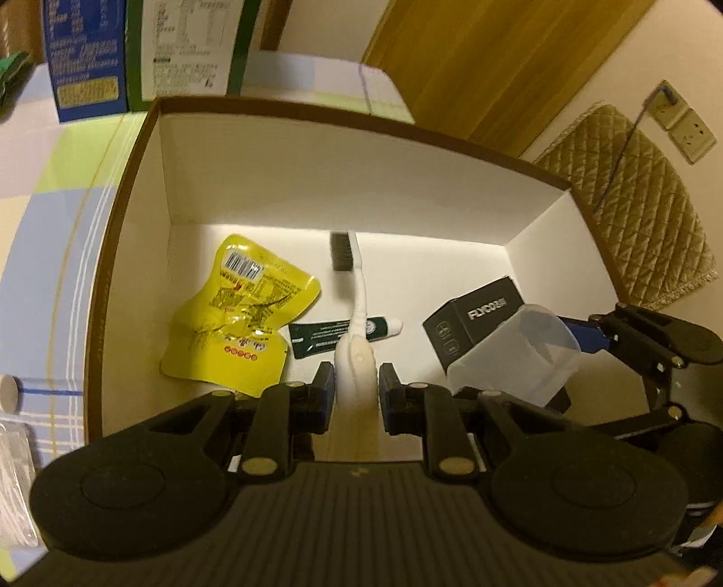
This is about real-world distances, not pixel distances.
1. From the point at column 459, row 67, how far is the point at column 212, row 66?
Best guess: 43.3 centimetres.
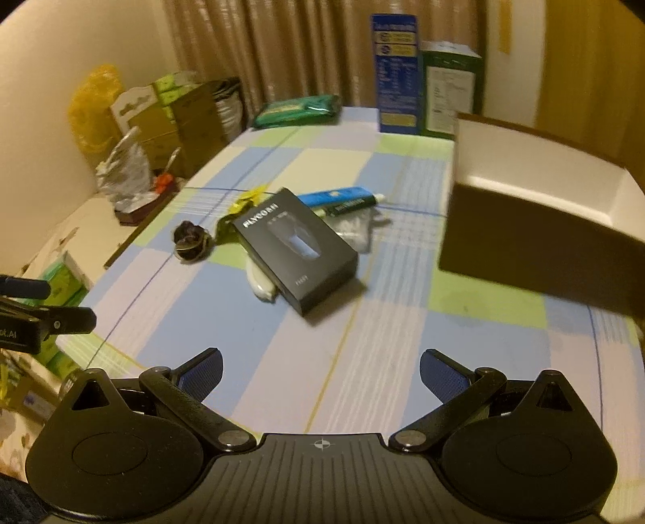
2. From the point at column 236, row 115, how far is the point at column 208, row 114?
Best guess: 24.4 centimetres.
